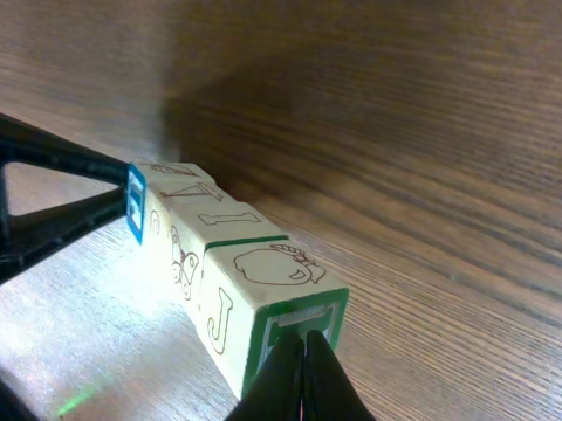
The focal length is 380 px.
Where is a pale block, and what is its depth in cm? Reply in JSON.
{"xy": [264, 276], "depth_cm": 9.7}
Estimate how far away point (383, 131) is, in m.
0.139
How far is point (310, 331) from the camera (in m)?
0.088
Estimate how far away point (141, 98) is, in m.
0.202
